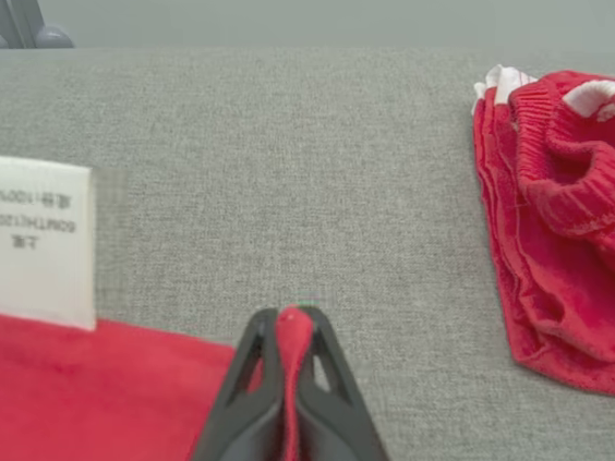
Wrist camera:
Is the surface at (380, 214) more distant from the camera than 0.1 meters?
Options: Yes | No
Yes
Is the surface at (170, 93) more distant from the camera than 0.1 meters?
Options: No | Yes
Yes
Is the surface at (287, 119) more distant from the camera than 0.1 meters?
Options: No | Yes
Yes
